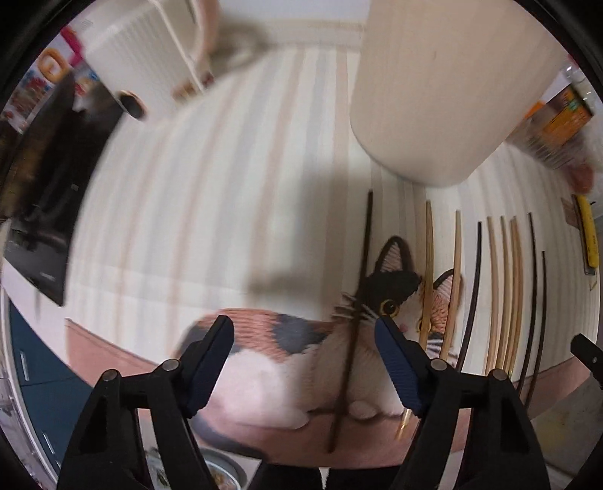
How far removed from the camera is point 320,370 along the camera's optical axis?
168 mm

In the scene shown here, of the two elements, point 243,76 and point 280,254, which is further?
point 243,76

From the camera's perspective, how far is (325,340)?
17.2 centimetres

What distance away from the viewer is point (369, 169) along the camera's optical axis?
203 millimetres

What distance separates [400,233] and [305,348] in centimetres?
12.6

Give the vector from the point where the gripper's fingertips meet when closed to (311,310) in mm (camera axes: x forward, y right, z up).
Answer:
(47, 6, -8)

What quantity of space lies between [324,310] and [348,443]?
129 mm

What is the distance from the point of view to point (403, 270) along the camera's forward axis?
184mm

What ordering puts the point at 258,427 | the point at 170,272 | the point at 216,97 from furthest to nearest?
1. the point at 216,97
2. the point at 170,272
3. the point at 258,427

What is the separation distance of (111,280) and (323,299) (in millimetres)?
221

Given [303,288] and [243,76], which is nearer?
[303,288]

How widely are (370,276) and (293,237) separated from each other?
7.1cm

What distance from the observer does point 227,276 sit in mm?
183

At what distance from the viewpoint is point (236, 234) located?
0.191m

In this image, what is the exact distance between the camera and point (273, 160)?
20.5 cm

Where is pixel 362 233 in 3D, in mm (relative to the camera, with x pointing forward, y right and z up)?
(192, 49, 18)

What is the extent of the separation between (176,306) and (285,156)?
0.562 feet

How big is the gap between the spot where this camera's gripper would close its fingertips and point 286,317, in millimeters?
50

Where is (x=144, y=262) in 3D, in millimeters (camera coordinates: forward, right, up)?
(185, -156, -8)

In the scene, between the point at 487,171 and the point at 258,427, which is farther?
the point at 487,171

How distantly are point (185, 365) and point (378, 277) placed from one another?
0.156 metres

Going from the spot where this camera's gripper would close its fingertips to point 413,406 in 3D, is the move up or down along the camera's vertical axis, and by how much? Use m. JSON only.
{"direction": "down", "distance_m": 0.019}

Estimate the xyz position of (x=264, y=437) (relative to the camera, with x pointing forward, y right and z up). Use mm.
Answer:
(154, -36, -160)

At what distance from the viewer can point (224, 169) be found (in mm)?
204

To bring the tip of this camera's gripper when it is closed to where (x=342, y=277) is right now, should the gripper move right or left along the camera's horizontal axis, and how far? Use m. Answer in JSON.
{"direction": "right", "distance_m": 0.031}

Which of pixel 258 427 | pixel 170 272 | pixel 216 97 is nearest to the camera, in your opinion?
pixel 258 427

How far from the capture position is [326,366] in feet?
0.551
